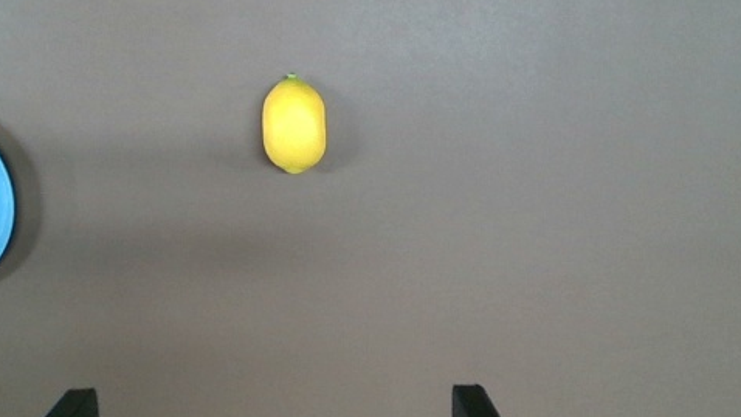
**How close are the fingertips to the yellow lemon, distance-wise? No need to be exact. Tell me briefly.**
Roughly 396 mm.

